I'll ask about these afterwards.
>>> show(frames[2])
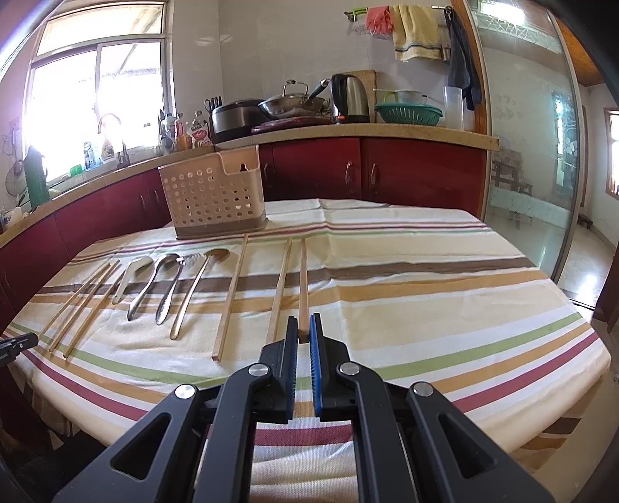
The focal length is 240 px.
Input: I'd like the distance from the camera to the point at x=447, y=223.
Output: The camera is 0.38 m from the point at x=447, y=223.
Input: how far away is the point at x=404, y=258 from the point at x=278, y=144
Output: About 0.72 m apart.
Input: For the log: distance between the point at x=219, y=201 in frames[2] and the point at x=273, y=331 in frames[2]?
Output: Approximately 0.27 m.
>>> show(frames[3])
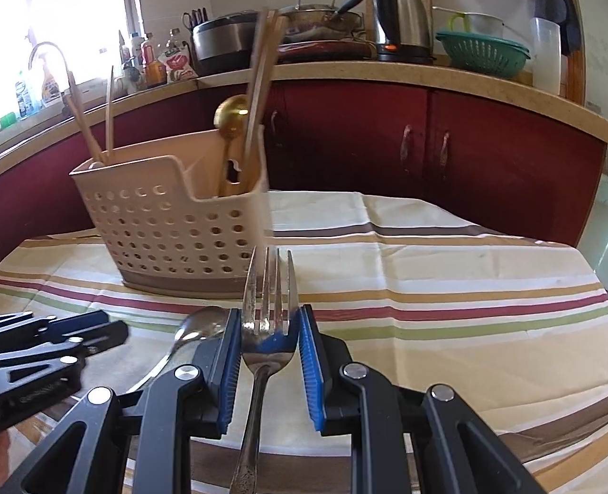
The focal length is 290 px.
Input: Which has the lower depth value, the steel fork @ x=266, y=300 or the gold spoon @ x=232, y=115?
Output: The steel fork is the nearer one.
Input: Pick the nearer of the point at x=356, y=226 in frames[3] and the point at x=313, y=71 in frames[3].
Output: Closer: the point at x=356, y=226 in frames[3]
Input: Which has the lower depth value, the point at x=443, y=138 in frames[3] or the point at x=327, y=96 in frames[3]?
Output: Closer: the point at x=443, y=138 in frames[3]
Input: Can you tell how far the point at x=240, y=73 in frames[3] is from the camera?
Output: I'd say 0.69 m.
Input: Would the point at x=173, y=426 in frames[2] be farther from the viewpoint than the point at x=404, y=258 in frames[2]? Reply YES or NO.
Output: NO
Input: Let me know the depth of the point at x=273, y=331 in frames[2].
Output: It's about 0.20 m away.
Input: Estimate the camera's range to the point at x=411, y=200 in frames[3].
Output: 0.45 m.
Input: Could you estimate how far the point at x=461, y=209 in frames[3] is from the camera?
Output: That's 0.54 m.
